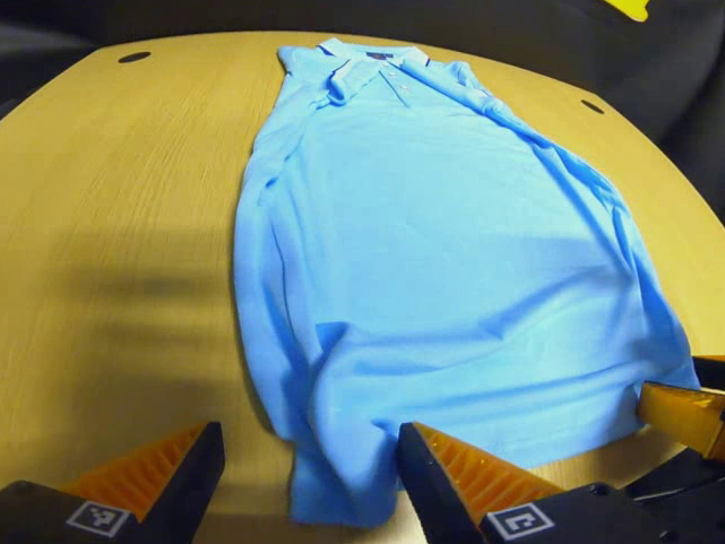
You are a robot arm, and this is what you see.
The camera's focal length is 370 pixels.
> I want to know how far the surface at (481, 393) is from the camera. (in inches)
Its depth is about 6.4 inches.
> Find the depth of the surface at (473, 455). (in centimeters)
Roughly 11.1 centimeters.
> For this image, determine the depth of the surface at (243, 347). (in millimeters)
I'd estimate 159 millimeters.
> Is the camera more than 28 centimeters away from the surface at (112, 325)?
no
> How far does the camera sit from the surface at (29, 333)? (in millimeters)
Around 134 millimeters.
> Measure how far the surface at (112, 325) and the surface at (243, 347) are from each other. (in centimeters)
~7.2 centimeters
